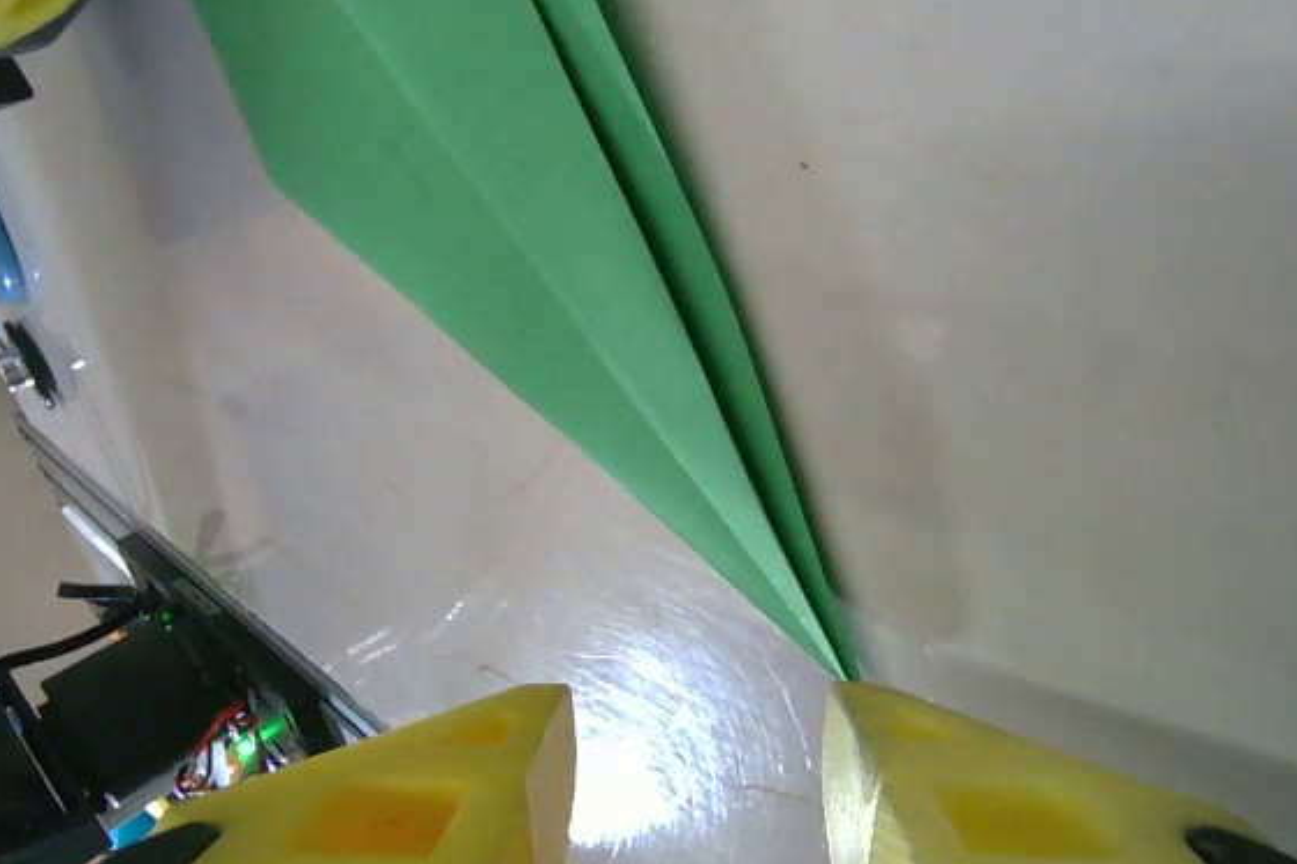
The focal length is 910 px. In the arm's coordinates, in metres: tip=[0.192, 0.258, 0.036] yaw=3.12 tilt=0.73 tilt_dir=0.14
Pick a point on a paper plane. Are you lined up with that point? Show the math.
Paper plane: at (418, 151)
Spot straight below the gripper: (834, 603)
Offset right in the picture ≈ -0.076 m
Offset up in the picture ≈ 0.038 m
Picture right, in the arm's axes = (cos(yaw), sin(yaw)) = (cos(3.12), sin(3.12)) = (-1.000, 0.022)
Picture up, in the arm's axes = (-sin(yaw), cos(yaw)) = (-0.022, -1.000)
Move = offset right × picture right + offset up × picture up = -0.076 × (-1.000, 0.022) + 0.038 × (-0.022, -1.000) = (0.075, -0.040) m
New position = tip + move = (0.192, 0.258) + (0.075, -0.040) = (0.267, 0.218) m
Length of the move = √(0.075² + (-0.040)²) = 0.085 m
Lined up (within 0.02 m)? 0.085 ≥ 0.02, so no
